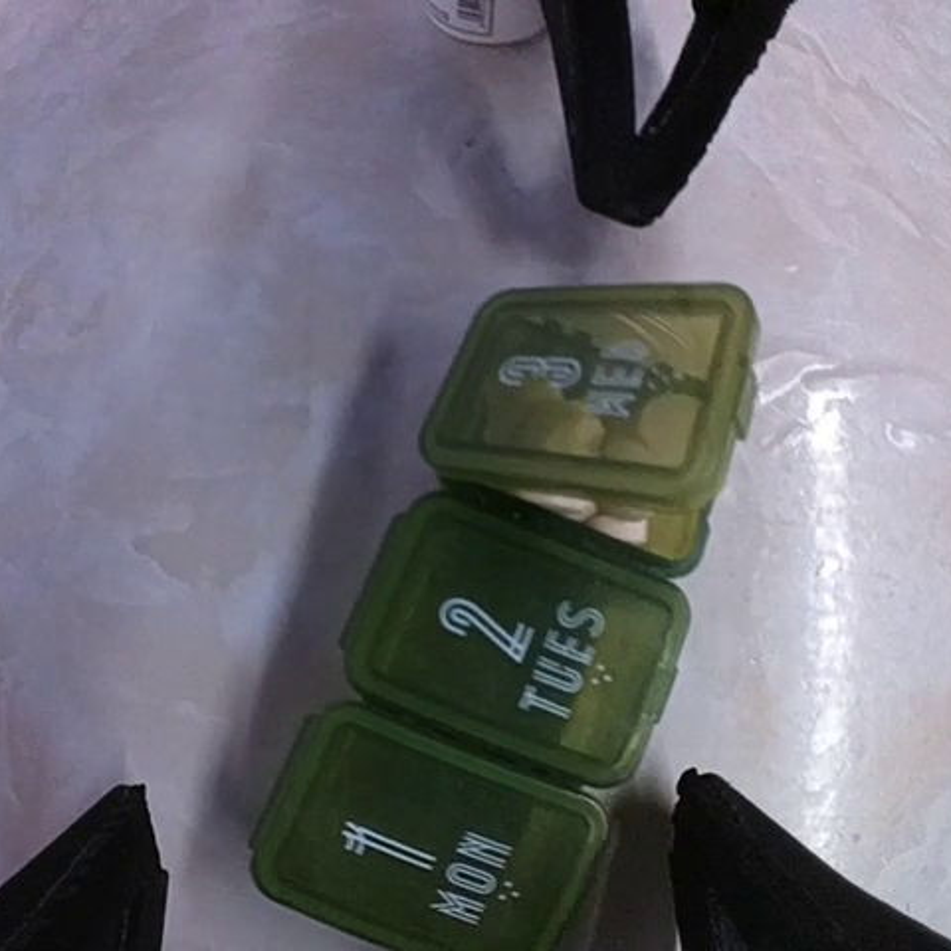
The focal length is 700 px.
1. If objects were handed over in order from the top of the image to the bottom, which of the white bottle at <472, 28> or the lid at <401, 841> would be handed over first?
the white bottle
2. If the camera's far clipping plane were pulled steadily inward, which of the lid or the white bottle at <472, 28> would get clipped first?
the white bottle
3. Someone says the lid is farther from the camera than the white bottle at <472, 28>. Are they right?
no
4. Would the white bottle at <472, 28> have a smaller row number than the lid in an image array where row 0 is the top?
yes
